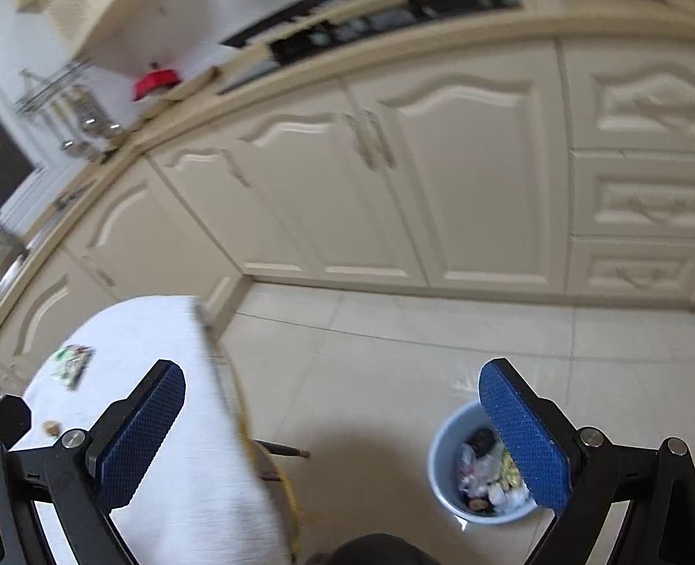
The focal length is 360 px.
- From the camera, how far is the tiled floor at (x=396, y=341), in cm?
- 109.2 cm.
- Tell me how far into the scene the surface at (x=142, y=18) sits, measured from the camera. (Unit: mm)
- 1116 mm.
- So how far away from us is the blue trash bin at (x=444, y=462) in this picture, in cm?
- 64.5 cm.
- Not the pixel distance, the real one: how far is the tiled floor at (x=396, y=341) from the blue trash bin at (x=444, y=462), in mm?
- 486 mm.
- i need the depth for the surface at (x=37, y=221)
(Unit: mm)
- 1080 mm.
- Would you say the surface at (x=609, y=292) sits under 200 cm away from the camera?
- Yes.
